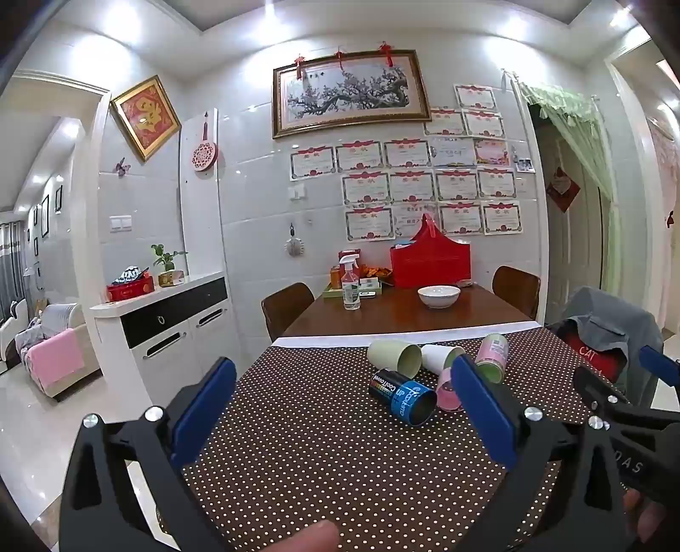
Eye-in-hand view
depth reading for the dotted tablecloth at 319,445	0.35 m.
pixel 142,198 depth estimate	1.23 m.
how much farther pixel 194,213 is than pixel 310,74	0.30 m.
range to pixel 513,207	1.32 m.
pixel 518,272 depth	1.05 m.
